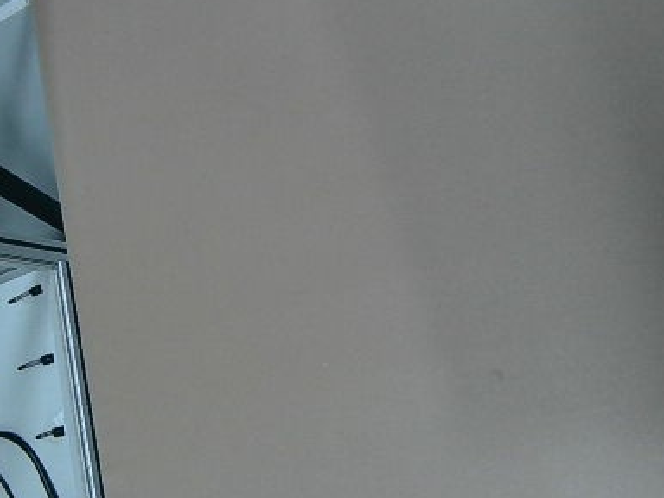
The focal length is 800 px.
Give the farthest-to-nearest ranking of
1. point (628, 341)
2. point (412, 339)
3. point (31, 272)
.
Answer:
1. point (31, 272)
2. point (412, 339)
3. point (628, 341)

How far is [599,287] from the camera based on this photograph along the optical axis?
1.333 ft

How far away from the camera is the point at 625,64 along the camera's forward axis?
41.2 cm

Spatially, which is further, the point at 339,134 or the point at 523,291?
the point at 339,134

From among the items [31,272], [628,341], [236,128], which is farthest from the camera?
[31,272]

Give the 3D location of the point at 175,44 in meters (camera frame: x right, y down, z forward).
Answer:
(-0.101, -0.133, 0.516)

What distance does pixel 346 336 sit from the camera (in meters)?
0.453

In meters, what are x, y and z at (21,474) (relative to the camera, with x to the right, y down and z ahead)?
(-0.544, 0.397, 1.364)

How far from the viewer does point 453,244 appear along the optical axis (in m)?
0.436

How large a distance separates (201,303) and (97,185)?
0.376 ft

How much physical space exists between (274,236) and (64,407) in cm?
99.9

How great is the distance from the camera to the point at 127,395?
0.502m

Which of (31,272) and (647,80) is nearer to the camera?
(647,80)

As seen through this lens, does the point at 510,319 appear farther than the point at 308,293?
No

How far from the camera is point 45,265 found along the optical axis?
135.0cm

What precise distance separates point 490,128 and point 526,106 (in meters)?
0.021

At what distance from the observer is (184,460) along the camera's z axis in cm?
48.3

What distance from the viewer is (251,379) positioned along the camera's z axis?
18.58 inches

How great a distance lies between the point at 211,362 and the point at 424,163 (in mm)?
172

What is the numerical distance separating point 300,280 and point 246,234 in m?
0.046

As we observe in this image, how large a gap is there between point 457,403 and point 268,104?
20.6 cm

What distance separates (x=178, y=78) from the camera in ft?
1.680

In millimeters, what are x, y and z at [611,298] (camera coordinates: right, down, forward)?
(134, 24, 403)
